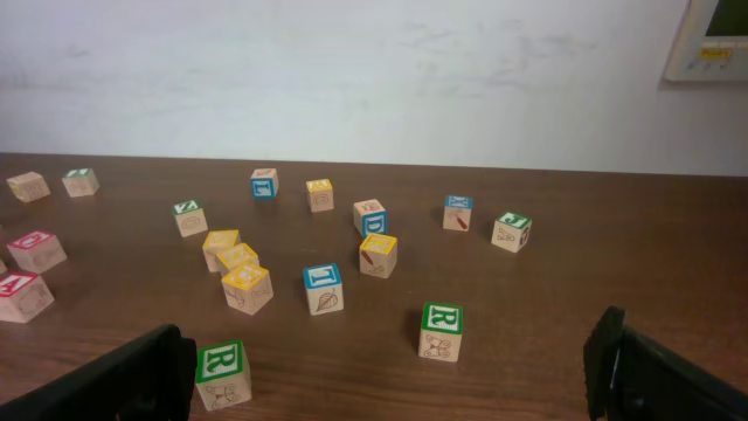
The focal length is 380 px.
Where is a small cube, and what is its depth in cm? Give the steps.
Pixel: (512, 223)
Edges: (506, 248), (516, 214)
Apparent size = sqrt((516 - 506)**2 + (248 - 214)**2) = 35 px
Real size ~ 3.9 cm
Depth = focal length * real size / apparent size = 380 * 3.9 / 35 = 42.3 cm
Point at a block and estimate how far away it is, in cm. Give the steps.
Pixel: (440, 323)
Edges: (438, 359), (445, 304)
Apparent size = sqrt((445 - 438)**2 + (359 - 304)**2) = 55 px
Real size ~ 4.1 cm
Depth = focal length * real size / apparent size = 380 * 4.1 / 55 = 28.3 cm
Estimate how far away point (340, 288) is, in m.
0.33
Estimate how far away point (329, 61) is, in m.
0.56
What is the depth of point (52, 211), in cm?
50.2
